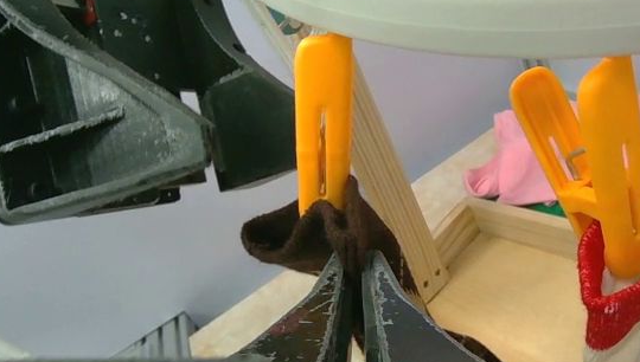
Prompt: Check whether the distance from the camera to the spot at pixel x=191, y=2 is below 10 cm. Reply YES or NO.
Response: NO

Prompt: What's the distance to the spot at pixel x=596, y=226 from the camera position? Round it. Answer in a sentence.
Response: The distance from the camera to the spot at pixel x=596, y=226 is 12 cm.

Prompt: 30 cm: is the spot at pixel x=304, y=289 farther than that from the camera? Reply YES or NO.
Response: YES

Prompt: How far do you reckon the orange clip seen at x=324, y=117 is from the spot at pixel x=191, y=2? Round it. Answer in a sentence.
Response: The real-world distance between the orange clip seen at x=324, y=117 and the spot at pixel x=191, y=2 is approximately 13 cm.

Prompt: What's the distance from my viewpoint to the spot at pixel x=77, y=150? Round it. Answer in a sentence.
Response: The distance from the camera to the spot at pixel x=77, y=150 is 17 cm.

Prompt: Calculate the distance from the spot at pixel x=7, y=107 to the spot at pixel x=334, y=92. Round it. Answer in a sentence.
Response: The Euclidean distance from the spot at pixel x=7, y=107 to the spot at pixel x=334, y=92 measures 11 cm.

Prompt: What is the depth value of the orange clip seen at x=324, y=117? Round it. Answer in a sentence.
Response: The distance from the camera to the orange clip seen at x=324, y=117 comes out to 14 cm.

